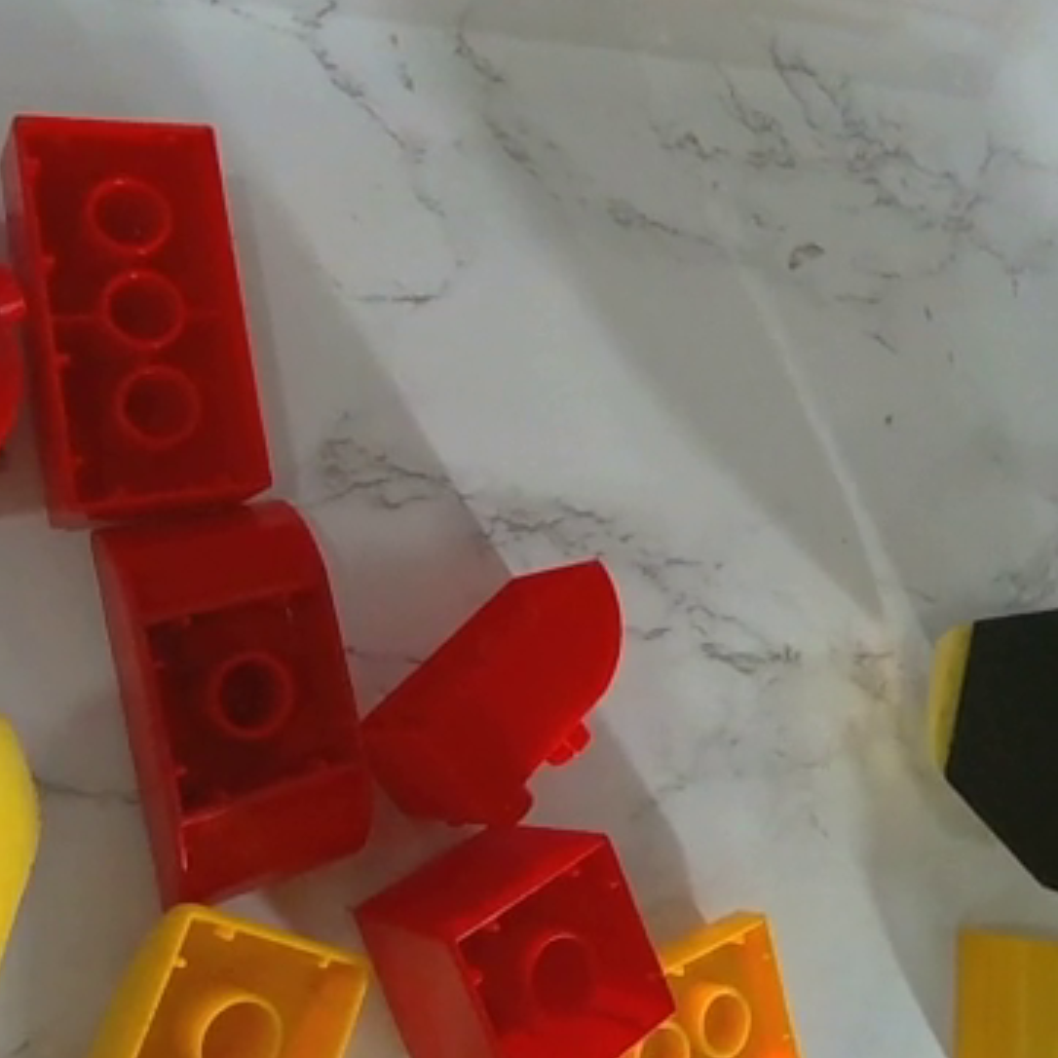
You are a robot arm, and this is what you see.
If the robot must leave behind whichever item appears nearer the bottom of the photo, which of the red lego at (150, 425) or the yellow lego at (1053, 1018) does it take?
The red lego.
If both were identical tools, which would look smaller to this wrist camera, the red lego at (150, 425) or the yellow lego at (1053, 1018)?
The yellow lego.
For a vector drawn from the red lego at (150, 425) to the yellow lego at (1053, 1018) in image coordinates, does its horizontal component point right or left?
Right.
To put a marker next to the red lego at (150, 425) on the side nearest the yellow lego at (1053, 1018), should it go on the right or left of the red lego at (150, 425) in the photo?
Right.
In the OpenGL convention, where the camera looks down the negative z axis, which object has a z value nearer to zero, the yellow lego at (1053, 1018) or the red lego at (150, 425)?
The red lego.
